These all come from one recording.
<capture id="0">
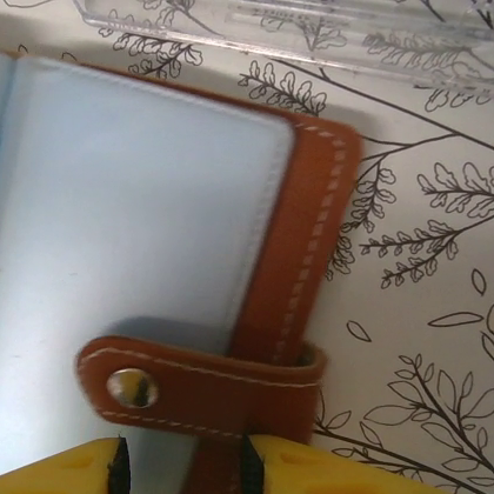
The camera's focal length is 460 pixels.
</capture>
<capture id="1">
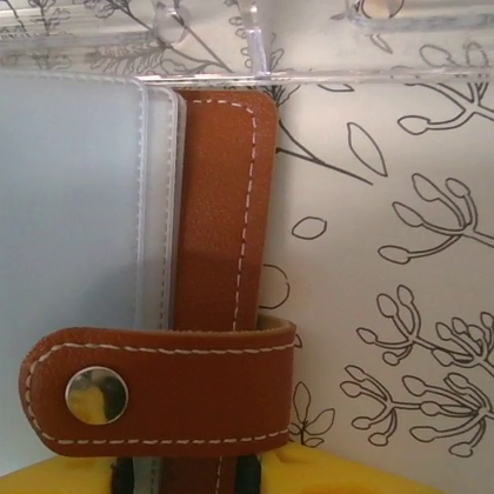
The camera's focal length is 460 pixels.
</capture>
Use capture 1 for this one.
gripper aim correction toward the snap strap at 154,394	0.005 m left, 0.027 m up.
